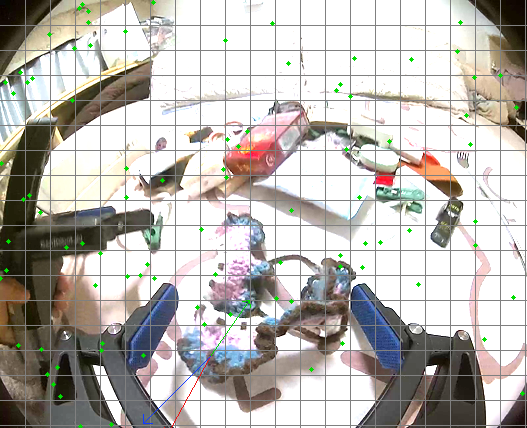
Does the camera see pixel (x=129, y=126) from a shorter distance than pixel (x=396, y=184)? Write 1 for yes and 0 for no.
0
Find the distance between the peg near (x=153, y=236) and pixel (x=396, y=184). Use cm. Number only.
25.4
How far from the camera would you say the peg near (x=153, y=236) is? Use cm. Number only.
17.3
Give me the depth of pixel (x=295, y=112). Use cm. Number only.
19.6
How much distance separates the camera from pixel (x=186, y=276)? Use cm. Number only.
14.6
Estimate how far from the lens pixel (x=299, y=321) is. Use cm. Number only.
7.9
